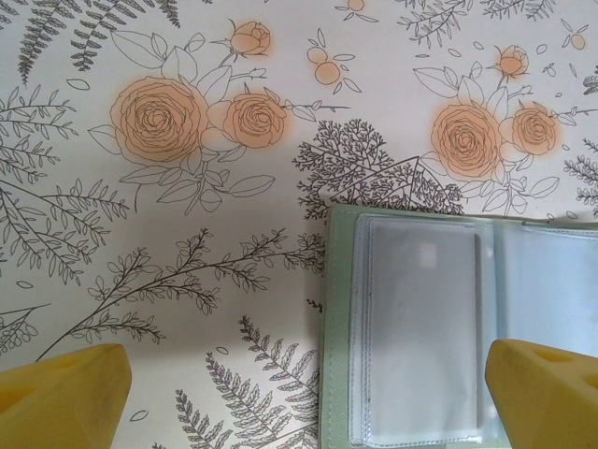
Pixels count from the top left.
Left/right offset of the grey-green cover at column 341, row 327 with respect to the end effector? right: 0.015 meters
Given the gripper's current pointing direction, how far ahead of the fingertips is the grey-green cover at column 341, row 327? 0.054 meters
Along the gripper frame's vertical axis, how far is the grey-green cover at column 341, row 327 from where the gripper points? down: 0.038 meters
